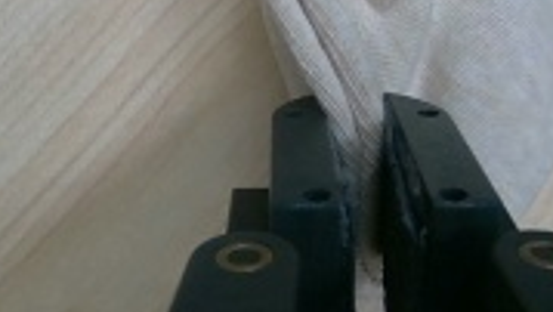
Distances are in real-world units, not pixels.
From point (372, 295) to point (199, 91) it is two inches.
Checking point (97, 156) against point (434, 180), the farther from the camera turns out to be point (97, 156).
In this image, the depth of point (372, 295) is roughly four inches.
The image puts point (532, 75) at a depth of five inches.
From where the picture was taken, point (471, 97) is about five inches away.
The camera is separated from point (322, 66) by four inches.
The distance separating point (97, 156) and point (434, 180) is roughly two inches.
